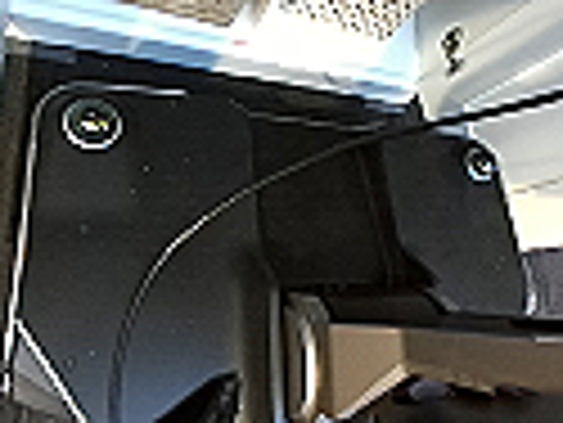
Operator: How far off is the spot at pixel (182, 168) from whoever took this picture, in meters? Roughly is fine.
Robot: About 0.45 meters
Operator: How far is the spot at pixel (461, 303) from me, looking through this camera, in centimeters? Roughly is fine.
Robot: About 53 centimeters
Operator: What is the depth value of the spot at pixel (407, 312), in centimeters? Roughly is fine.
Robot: About 39 centimeters
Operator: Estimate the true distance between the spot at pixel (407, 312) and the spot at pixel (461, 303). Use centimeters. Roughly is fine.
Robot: About 19 centimeters
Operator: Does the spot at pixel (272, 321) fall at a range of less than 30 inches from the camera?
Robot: Yes
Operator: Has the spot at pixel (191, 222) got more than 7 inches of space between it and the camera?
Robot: Yes
